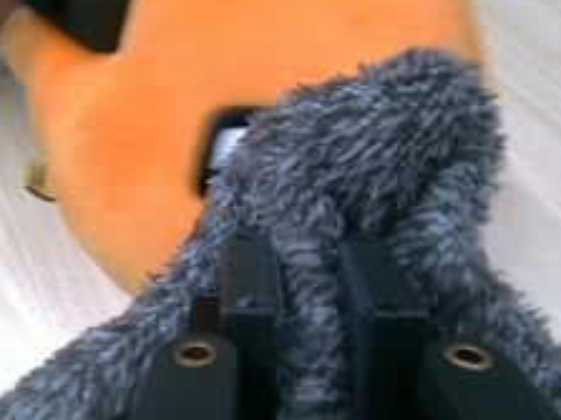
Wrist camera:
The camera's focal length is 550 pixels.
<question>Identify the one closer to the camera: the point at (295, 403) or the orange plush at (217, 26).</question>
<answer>point at (295, 403)</answer>
